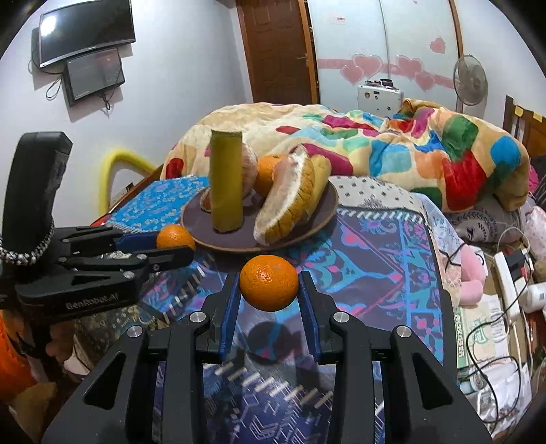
Which is the more distant of the spot at pixel x=301, y=163 and the spot at pixel x=127, y=128? Checking the spot at pixel x=301, y=163 against the spot at pixel x=127, y=128, the farther from the camera turns out to be the spot at pixel x=127, y=128.
Is the spot at pixel x=245, y=213 at a shallower depth than the spot at pixel x=343, y=163? yes
Estimate the distance between the camera and the spot at pixel x=205, y=181. Looking through the camera, the spot at pixel x=205, y=181 is about 38.1 centimetres away.
